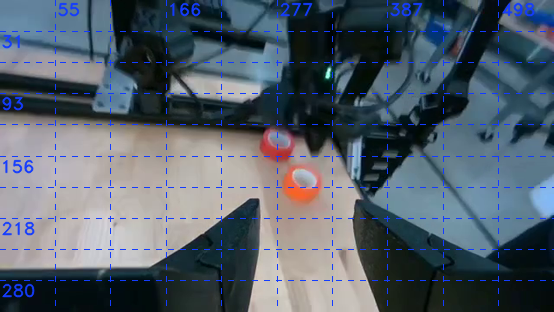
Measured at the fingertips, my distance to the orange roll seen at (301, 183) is 13.9 inches.
